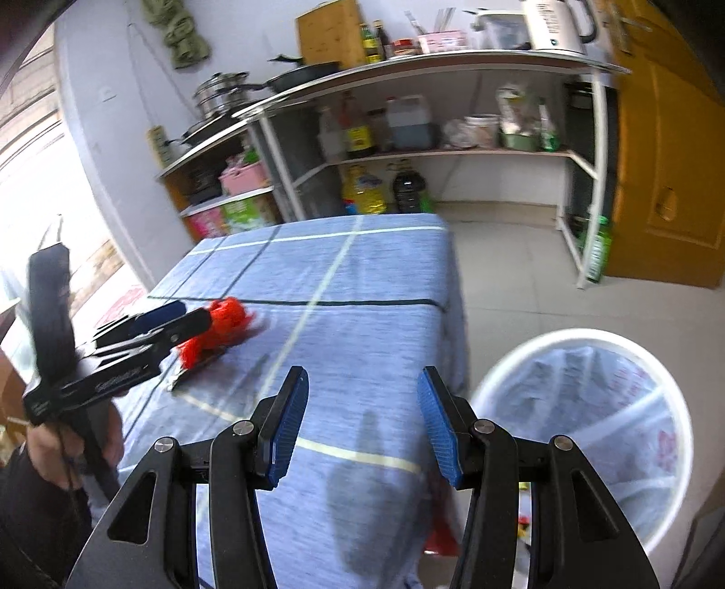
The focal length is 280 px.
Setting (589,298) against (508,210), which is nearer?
(589,298)

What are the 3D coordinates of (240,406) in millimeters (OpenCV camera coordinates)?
(-112, 95, 231)

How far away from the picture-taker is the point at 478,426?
7.5cm

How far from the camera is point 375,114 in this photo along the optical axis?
894mm

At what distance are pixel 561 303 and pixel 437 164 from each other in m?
0.745

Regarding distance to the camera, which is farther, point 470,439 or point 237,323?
point 237,323

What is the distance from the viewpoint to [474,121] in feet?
2.483

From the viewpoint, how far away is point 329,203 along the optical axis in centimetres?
117.1

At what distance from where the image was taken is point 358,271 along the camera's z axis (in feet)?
1.127

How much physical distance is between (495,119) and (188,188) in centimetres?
140.2

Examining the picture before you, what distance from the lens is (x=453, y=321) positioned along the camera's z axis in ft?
1.038

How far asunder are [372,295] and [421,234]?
0.132m

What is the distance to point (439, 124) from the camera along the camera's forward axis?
35.41 inches

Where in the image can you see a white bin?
(589,430)

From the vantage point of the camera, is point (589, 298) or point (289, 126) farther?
point (289, 126)

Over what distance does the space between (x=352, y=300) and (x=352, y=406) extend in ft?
0.417

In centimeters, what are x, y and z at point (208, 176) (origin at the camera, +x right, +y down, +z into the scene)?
(-70.3, -58.9, 105.2)

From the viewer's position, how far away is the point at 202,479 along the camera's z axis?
61 mm
